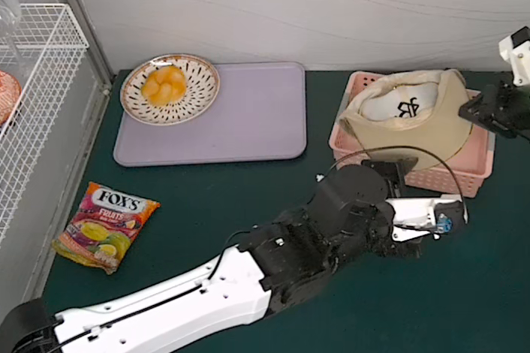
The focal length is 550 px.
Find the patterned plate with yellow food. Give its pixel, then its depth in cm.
(161, 89), 115.5 cm
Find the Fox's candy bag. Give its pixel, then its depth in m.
(107, 218), 0.982 m
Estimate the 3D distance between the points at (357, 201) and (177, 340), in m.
0.206
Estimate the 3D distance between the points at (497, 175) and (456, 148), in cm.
24.5
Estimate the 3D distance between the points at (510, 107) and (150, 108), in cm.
77.5
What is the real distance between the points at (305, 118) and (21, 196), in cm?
58.5
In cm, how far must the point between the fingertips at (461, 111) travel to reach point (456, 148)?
6.0
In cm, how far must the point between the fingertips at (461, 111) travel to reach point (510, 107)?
10.9
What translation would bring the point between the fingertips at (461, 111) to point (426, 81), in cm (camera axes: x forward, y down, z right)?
12.9, -5.3, -3.1
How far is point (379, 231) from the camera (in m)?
0.640
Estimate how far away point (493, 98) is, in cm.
68.2
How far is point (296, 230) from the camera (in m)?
0.593
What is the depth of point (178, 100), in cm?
116.2
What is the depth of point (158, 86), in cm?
115.6
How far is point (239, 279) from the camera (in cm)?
52.0
